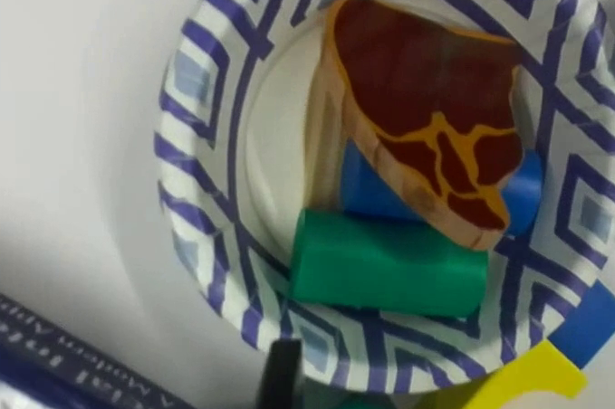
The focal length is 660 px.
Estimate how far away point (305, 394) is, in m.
0.245
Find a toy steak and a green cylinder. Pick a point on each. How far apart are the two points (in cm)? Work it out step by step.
Toy steak: pixel (421, 80), depth ≈ 20.8 cm
Green cylinder: pixel (389, 264), depth ≈ 21.6 cm
Difference in the image plane ≈ 5.8 cm
Depth difference = 21.6 - 20.8 = 0.8 cm
Total distance = sqrt(difference in the image plane^2 + depth difference^2) = sqrt(5.8^2 + 0.8^2) = 5.9 cm
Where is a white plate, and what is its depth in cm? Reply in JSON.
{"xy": [195, 143], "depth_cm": 19.8}
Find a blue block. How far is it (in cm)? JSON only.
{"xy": [369, 190], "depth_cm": 21.4}
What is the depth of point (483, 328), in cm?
23.4
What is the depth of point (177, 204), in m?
0.200
